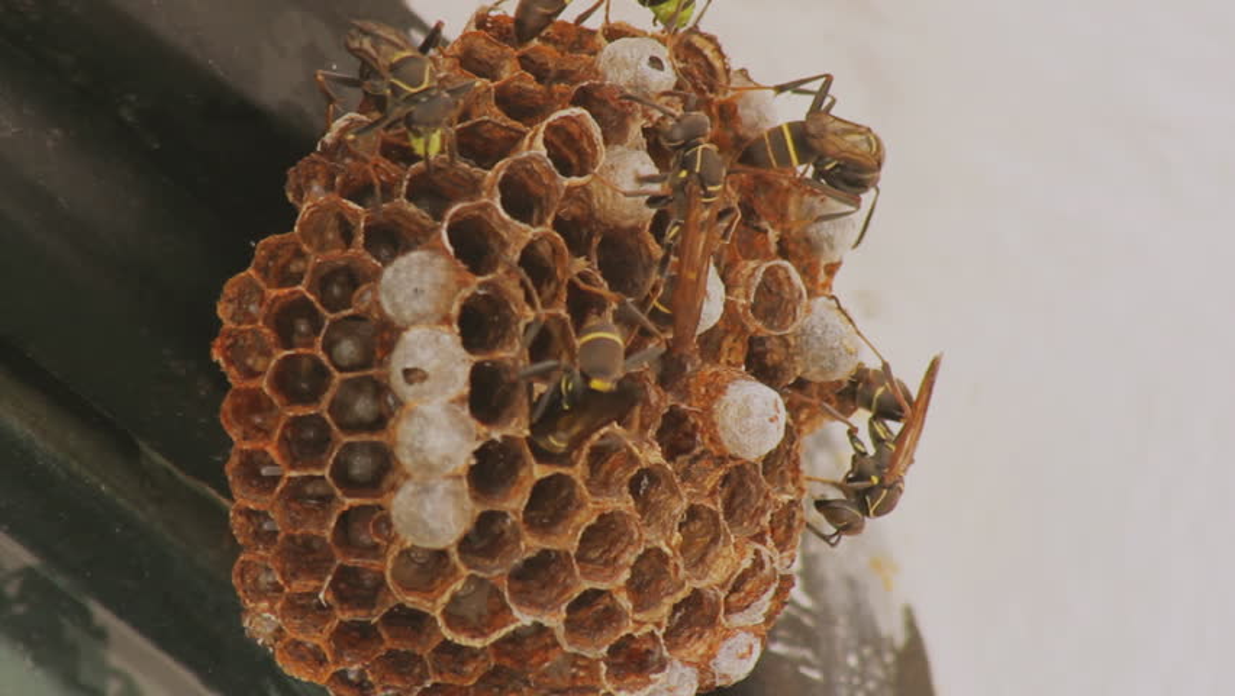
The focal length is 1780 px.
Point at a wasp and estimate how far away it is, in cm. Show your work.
Pixel: (824, 150)
Edge pixels: (757, 87), (877, 186)
Size in pixels = √((877 − 757)² + (186 − 87)²) = 156 px
Real size ≈ 1.2 cm
Distance from the camera = focal length × real size / size in pixels = 1780 × 1.2 / 156 = 13.7 cm
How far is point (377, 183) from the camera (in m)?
0.126
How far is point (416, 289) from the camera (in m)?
0.120
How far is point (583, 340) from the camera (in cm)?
12.1
